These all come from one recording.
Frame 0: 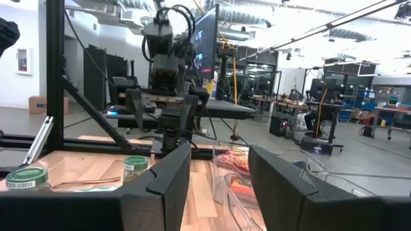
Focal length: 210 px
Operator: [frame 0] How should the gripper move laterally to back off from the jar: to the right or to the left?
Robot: right
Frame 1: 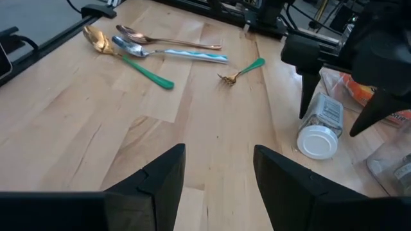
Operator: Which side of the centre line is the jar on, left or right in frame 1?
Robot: right
